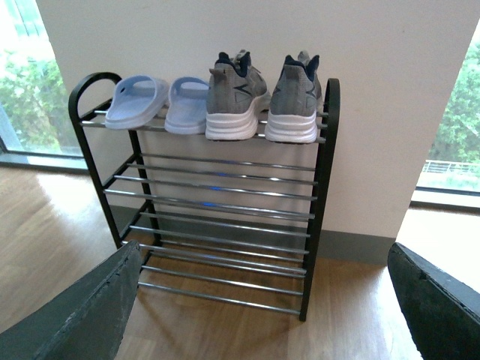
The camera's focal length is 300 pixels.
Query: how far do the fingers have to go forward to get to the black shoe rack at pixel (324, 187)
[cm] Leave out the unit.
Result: 37.0
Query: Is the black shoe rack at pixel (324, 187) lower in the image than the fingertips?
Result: no
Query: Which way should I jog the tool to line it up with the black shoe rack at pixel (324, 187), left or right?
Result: right
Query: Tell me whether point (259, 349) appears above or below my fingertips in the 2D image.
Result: below
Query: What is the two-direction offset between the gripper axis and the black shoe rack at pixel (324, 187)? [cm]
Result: right 13.6, down 19.5
